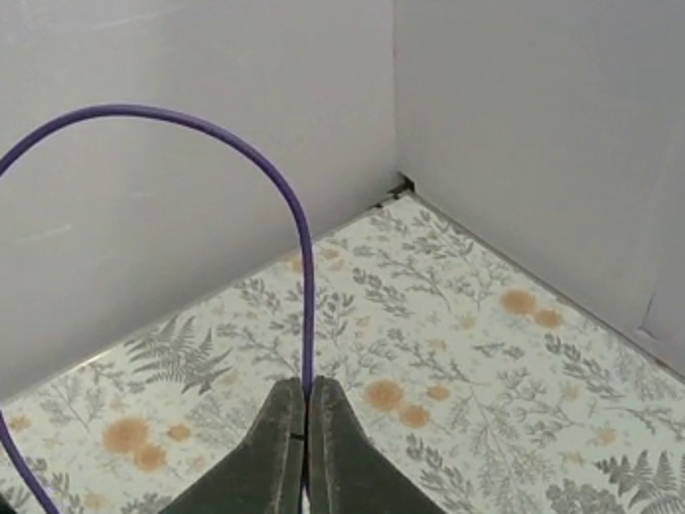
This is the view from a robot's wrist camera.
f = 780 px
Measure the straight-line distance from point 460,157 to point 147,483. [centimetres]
Looks like 53.2 centimetres.

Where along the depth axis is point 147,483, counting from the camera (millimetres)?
It's about 727 millimetres away.

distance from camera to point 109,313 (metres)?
Roughly 0.897 metres from the viewpoint.

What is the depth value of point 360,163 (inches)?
The depth is 41.1 inches.

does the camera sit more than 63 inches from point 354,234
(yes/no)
No

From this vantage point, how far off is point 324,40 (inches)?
I'd estimate 35.5 inches.

